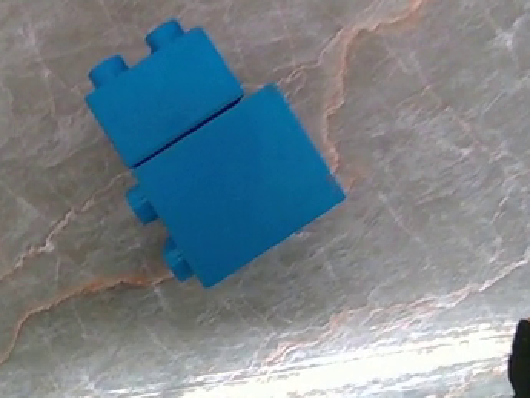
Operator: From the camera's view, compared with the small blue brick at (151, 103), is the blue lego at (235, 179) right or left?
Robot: right
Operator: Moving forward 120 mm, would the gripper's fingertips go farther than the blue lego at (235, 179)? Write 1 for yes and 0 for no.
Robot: 1
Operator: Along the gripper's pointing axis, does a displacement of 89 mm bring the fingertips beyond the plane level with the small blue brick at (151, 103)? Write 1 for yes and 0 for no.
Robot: 1
